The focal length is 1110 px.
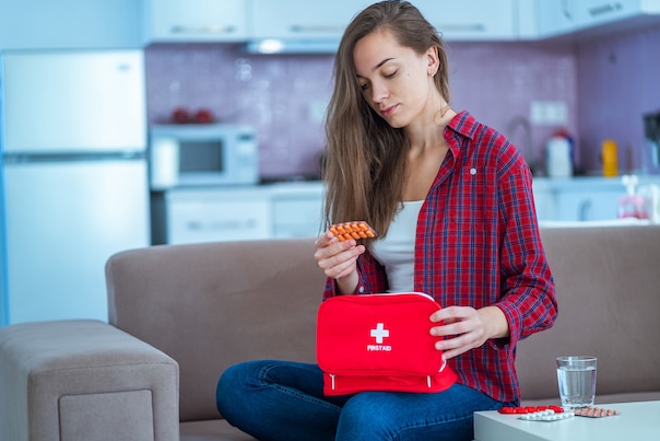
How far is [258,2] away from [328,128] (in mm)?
3434

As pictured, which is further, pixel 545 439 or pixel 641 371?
pixel 641 371

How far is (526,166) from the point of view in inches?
82.9

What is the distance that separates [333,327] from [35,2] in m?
4.37

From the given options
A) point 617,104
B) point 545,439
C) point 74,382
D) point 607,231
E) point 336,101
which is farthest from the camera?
point 617,104

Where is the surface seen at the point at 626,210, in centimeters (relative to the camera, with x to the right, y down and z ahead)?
(104, -3, 389)

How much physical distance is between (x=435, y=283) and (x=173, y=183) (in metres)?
3.61

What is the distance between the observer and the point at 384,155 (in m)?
2.33

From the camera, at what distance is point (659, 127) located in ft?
17.5

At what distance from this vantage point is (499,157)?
2097 mm

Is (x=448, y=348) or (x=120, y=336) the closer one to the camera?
(x=448, y=348)

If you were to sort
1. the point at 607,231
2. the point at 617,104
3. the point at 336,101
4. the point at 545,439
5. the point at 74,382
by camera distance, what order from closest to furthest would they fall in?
the point at 545,439
the point at 74,382
the point at 336,101
the point at 607,231
the point at 617,104

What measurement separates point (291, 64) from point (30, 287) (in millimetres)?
1921

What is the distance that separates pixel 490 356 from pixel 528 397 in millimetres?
599

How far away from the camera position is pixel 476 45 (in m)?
6.38

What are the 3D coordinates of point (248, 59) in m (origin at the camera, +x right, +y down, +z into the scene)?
(-0.45, -0.88, 6.09)

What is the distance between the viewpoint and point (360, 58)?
2.22 m

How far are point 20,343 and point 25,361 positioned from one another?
283mm

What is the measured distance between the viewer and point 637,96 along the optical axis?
5.83m

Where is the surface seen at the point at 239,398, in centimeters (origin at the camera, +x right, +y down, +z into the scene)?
(-18, 36, 223)

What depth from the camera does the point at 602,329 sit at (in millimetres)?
2675

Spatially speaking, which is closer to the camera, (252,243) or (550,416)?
(550,416)

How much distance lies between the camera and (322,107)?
241 inches
